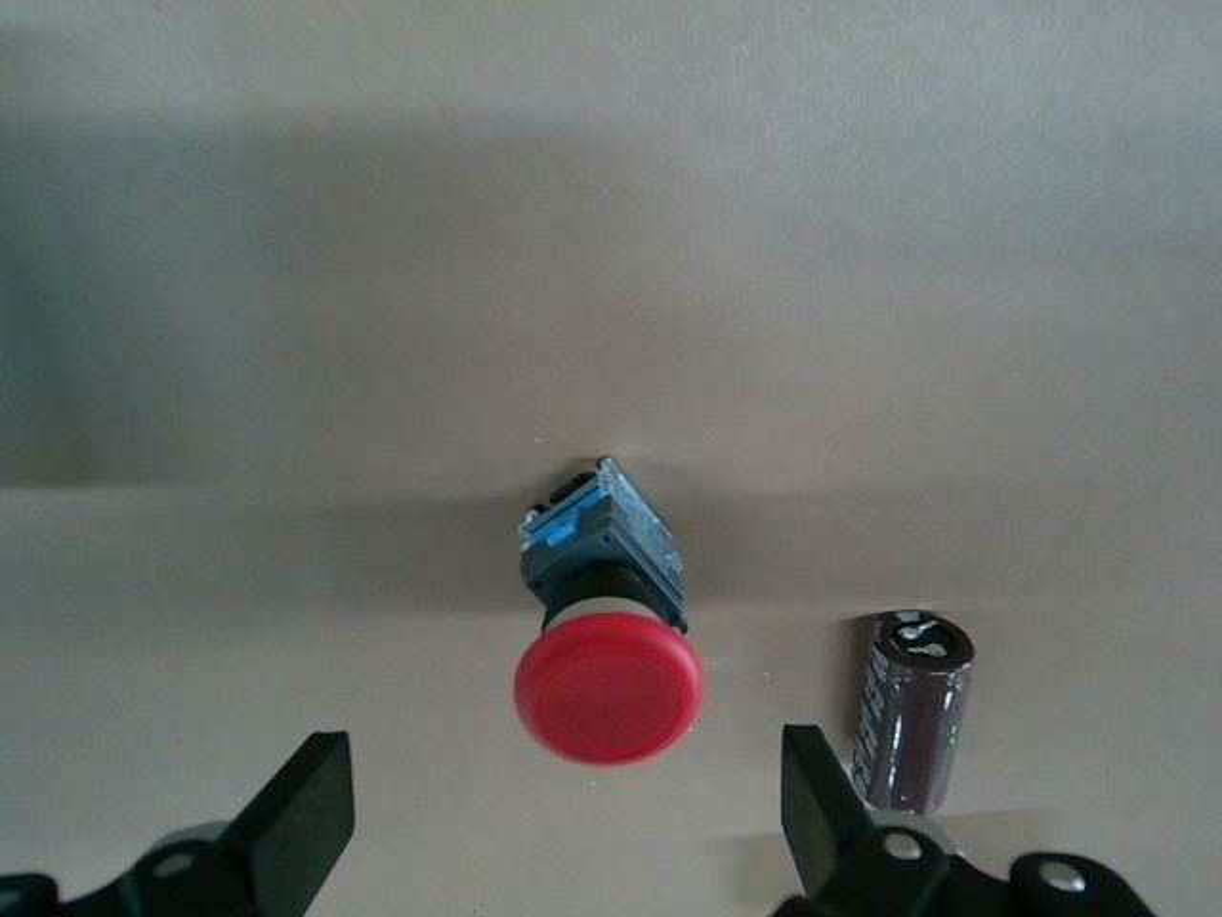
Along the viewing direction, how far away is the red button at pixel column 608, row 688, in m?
0.146
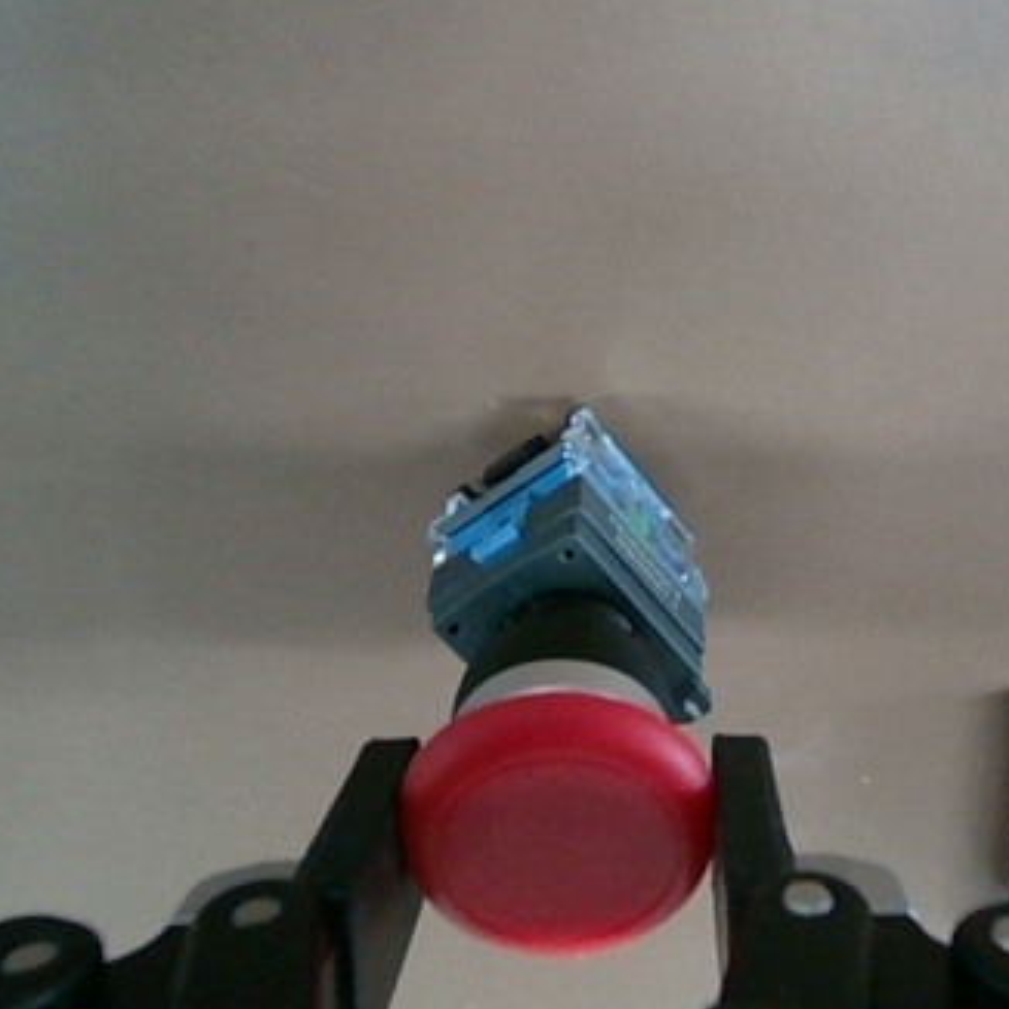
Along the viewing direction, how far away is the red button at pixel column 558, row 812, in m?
0.138
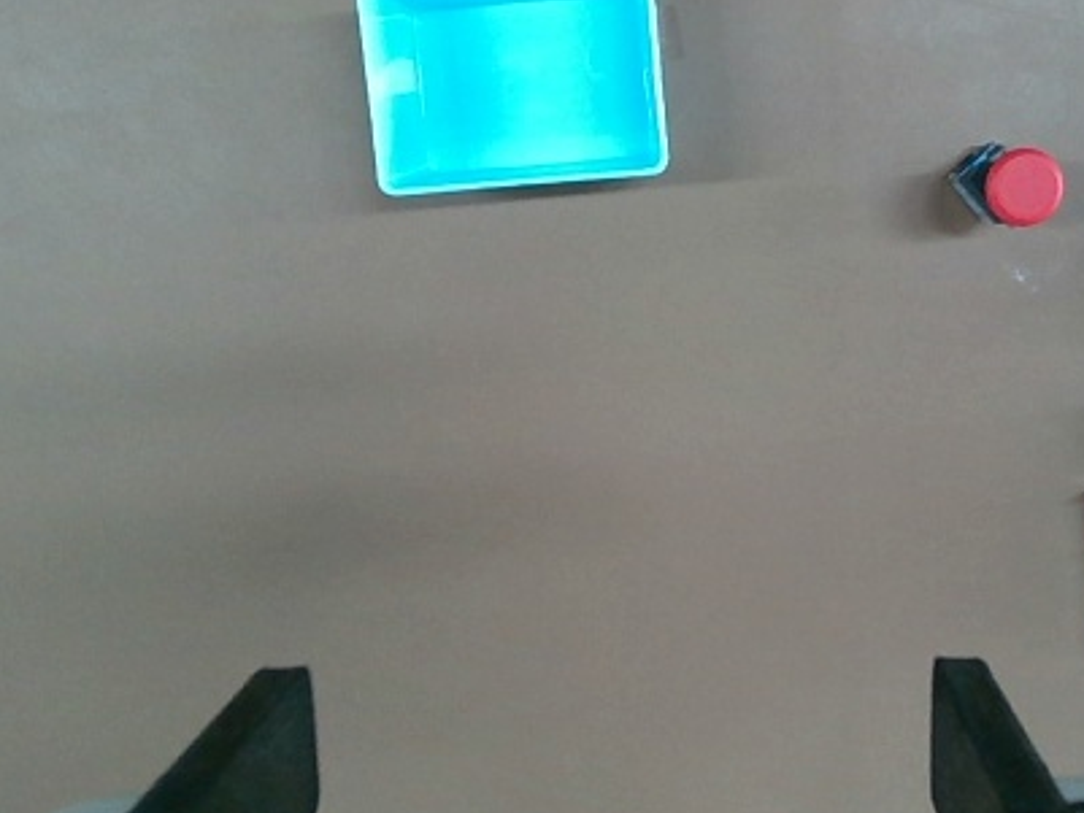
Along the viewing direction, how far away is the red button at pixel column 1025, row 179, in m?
0.512
